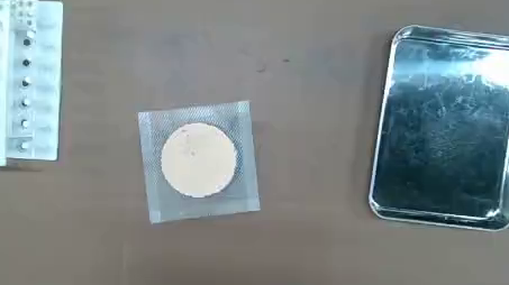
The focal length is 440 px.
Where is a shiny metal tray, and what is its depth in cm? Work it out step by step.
Position in the image: (461, 89)
Endpoints: (441, 224), (470, 33)
Size in the image = √((470 − 441)² + (224 − 33)²) = 193 px
Actual size ≈ 26.4 cm
Distance = focal length × actual size ÷ size in the image = 440 × 26.4 ÷ 193 = 60.2 cm
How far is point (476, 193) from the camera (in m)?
0.607
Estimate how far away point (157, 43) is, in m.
0.599
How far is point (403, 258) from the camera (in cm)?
61.8
